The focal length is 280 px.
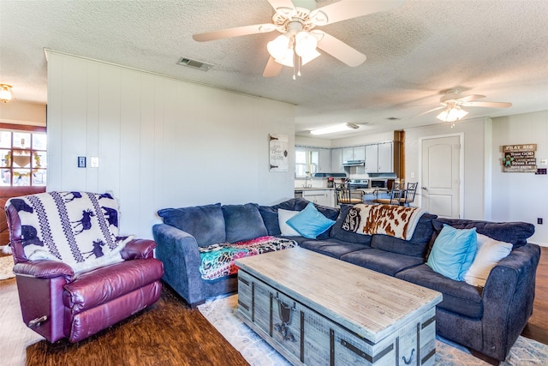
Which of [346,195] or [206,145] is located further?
[346,195]

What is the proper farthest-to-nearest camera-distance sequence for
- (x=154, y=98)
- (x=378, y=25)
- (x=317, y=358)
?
(x=154, y=98) > (x=378, y=25) > (x=317, y=358)

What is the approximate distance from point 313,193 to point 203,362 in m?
4.64

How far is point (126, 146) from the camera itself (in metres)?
3.06

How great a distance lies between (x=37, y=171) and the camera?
4.63 metres

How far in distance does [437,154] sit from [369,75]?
12.4 ft

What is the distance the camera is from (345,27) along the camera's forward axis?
7.31 ft

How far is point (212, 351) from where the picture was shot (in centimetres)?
191

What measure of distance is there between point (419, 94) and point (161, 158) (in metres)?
3.66

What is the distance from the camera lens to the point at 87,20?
2127 mm

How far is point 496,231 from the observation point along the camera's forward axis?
7.50ft

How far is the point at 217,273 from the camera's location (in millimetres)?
2633

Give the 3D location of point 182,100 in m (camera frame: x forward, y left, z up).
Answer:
(3.46, 1.14, 1.03)

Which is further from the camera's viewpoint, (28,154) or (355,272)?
(28,154)

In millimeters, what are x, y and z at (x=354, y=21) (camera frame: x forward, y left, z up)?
(2139, -621, 1248)

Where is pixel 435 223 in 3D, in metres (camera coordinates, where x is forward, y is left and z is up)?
(2.69, -1.57, -0.39)

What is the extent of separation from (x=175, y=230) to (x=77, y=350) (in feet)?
3.99

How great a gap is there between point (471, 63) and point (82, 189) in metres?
4.23

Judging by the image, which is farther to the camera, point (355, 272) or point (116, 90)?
point (116, 90)

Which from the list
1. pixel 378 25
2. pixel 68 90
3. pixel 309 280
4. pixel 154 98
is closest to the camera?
pixel 309 280

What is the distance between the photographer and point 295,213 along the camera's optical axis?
3.71 metres

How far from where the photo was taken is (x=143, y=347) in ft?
6.40

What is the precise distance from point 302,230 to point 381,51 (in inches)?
84.0
